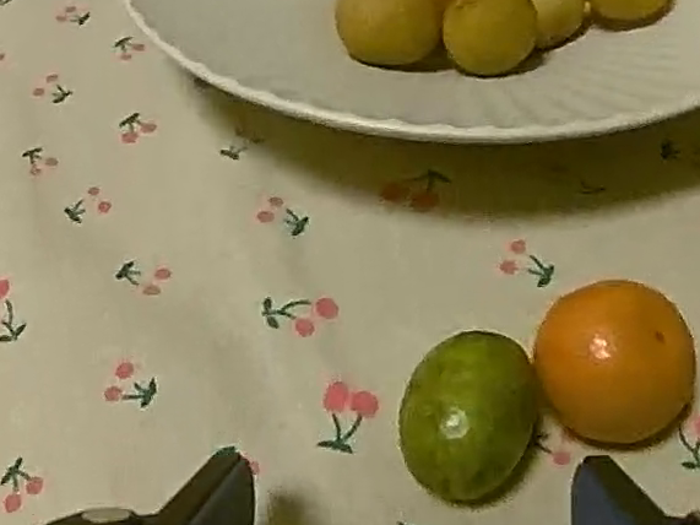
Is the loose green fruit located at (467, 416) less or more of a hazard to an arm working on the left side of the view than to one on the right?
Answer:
Less.
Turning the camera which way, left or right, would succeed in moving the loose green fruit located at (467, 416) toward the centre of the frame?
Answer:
Right.
